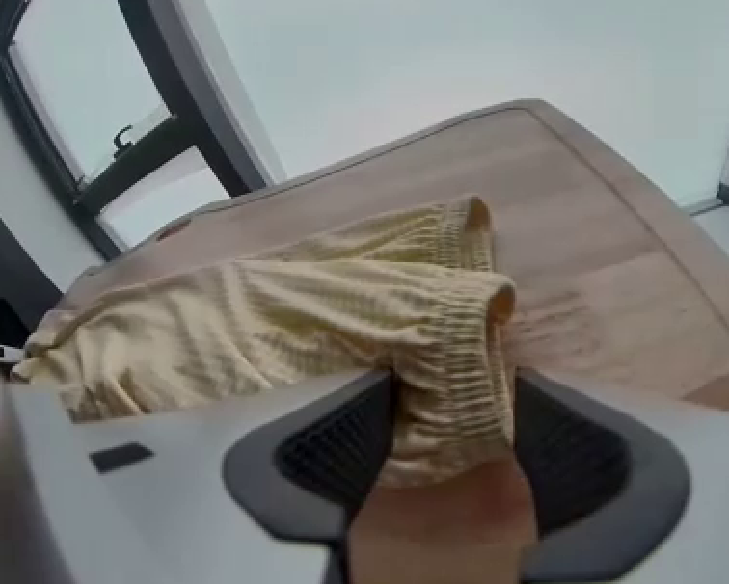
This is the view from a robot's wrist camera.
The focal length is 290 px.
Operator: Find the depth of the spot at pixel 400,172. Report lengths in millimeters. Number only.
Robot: 298
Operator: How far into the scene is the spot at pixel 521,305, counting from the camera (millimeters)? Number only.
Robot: 140
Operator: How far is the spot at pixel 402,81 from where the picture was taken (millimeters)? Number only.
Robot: 594
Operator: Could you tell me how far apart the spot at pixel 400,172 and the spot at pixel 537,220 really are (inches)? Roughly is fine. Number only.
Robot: 7
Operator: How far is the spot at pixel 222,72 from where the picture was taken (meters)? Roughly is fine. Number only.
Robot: 0.64
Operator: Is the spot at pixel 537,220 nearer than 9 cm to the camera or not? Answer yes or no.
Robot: No.
